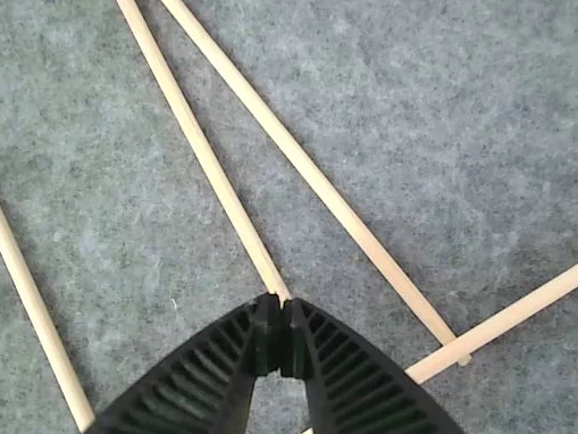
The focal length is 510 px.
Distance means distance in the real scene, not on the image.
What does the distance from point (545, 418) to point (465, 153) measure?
84 mm

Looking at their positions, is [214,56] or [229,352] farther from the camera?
[214,56]

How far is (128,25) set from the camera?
188mm

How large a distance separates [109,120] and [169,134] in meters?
0.02

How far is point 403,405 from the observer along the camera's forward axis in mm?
92

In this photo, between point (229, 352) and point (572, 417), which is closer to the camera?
point (229, 352)

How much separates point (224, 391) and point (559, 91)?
0.453 ft

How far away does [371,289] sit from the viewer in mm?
161

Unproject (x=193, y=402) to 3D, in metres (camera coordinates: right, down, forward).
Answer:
(-0.017, 0.033, 0.092)

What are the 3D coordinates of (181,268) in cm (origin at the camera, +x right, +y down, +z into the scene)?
(-3.6, 1.7, 17.2)

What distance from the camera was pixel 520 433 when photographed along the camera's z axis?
5.83 inches

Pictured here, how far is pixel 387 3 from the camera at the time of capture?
17.4 centimetres

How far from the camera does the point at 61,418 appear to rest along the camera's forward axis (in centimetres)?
17.1

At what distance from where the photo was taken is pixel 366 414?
0.09 m

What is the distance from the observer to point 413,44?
17.0cm

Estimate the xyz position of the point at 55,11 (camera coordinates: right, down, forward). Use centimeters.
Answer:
(-8.4, -7.4, 19.3)

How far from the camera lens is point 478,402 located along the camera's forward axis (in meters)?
0.15

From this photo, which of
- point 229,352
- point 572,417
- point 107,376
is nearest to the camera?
point 229,352

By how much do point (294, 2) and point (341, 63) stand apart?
2.8cm

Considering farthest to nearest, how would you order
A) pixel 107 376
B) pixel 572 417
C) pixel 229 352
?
1. pixel 107 376
2. pixel 572 417
3. pixel 229 352

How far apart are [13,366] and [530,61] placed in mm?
198

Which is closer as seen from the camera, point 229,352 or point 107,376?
point 229,352

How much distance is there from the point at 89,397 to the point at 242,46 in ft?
0.42
